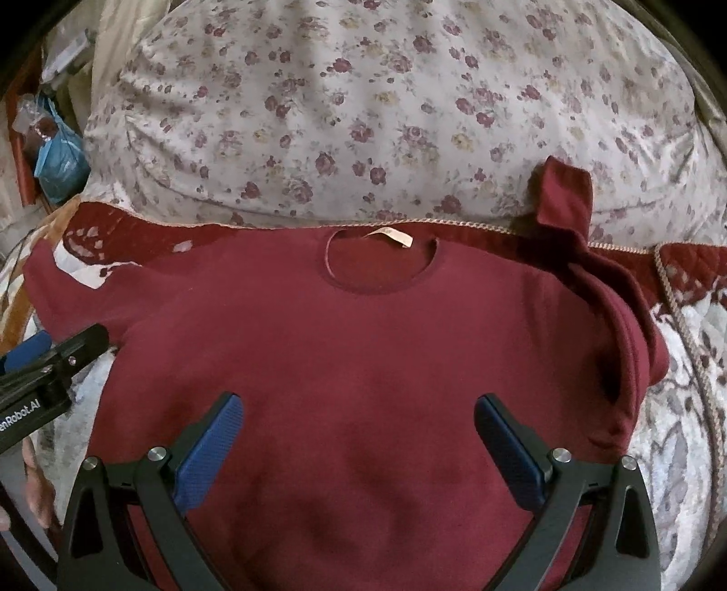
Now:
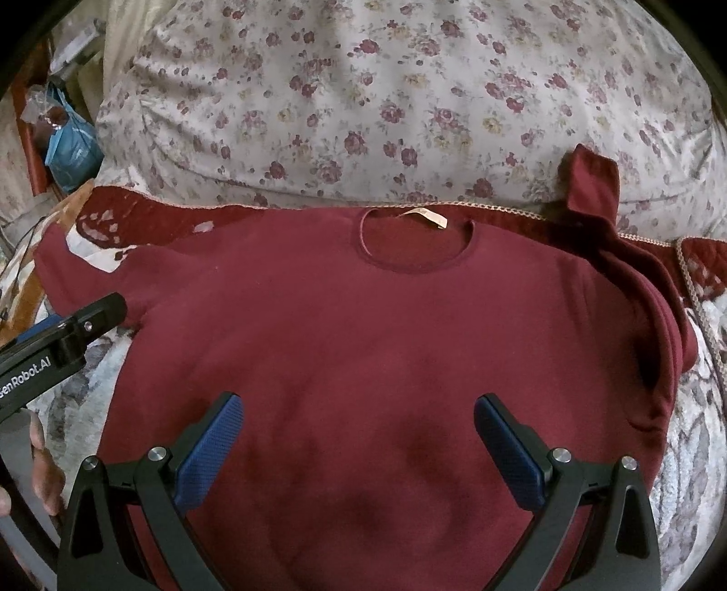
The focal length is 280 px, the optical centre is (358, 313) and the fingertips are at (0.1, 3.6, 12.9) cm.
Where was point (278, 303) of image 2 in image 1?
[246, 324]
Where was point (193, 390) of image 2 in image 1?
[171, 403]
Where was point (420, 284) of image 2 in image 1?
[380, 305]
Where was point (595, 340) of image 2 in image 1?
[555, 357]
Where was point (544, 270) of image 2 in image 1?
[508, 286]
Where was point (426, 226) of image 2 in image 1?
[391, 245]
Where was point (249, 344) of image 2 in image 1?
[221, 361]
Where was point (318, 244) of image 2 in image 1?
[286, 266]
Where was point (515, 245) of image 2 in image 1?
[479, 262]
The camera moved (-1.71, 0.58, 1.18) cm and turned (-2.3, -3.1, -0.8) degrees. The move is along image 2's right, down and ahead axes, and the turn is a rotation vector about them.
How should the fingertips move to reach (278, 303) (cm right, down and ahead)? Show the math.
Match in image 1: (246, 324)
Lens distortion: too large to triangulate
Depth ≈ 18.8 cm
Right of the camera ≈ -5.6 cm
Down from the camera ≈ -0.7 cm
Offset = (right, down, depth) - fingertips = (-5.6, -0.7, 18.8) - (0.1, 3.6, 12.9) = (-5.7, -4.3, 5.9) cm
Between the fingers? no
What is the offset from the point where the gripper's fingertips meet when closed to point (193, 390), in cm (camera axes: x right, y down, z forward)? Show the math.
Match in image 1: (171, 403)
Lens distortion: too large to triangulate
Depth ≈ 14.2 cm
Right of the camera ≈ -9.9 cm
Down from the camera ≈ 4.6 cm
Offset = (right, down, depth) - fingertips = (-9.9, 4.6, 14.2) - (0.1, 3.6, 12.9) = (-10.0, 1.0, 1.3) cm
Between the fingers? no
